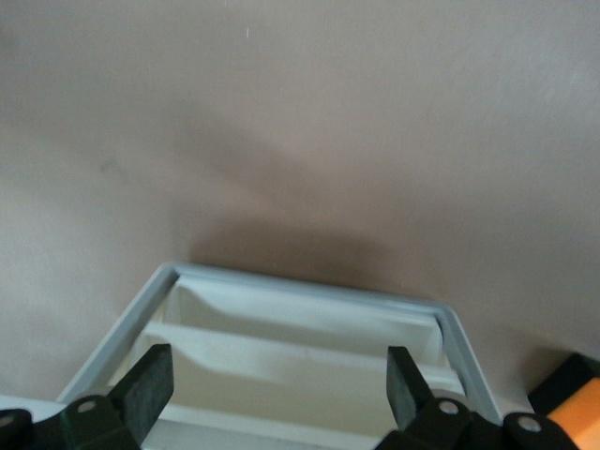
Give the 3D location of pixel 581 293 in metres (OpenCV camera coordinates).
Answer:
(0.252, 0.059, 0.325)

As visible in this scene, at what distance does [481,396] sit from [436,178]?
0.553 feet

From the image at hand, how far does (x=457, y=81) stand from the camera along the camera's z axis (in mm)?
262

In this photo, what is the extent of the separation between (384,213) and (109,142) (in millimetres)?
248

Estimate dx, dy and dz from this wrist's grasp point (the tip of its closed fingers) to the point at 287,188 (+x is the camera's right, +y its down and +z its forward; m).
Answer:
(-0.003, -0.097, 0.151)

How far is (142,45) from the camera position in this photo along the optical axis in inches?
10.92

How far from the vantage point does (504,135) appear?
0.900 ft

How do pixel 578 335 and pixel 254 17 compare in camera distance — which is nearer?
pixel 254 17

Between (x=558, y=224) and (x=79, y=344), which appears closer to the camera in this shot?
(x=558, y=224)

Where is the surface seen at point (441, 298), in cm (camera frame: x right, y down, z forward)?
(13.2, 6.7, 34.7)

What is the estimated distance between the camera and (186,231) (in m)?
0.347

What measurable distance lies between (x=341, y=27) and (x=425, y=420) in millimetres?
251

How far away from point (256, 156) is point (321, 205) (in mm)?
70

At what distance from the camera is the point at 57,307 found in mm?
414

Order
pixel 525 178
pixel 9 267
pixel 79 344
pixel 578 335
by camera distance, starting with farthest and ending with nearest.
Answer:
pixel 79 344
pixel 9 267
pixel 578 335
pixel 525 178

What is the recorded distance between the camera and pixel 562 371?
1.186ft

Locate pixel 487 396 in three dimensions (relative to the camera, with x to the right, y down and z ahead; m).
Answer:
(0.135, 0.123, 0.265)

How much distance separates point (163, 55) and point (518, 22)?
25.6 centimetres

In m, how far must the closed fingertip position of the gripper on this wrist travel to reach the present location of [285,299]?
0.176

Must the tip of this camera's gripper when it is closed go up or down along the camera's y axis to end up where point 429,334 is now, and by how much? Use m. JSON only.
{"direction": "down", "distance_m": 0.036}

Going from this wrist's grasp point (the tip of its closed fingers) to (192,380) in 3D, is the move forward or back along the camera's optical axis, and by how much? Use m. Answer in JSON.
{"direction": "forward", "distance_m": 0.131}

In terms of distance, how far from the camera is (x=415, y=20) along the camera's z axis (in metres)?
0.249

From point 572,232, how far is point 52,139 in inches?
17.99

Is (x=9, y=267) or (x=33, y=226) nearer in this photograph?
(x=33, y=226)

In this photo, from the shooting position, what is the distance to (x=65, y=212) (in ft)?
1.162

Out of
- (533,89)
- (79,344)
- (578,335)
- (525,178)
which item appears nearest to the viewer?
(533,89)

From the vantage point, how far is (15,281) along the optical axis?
0.403m
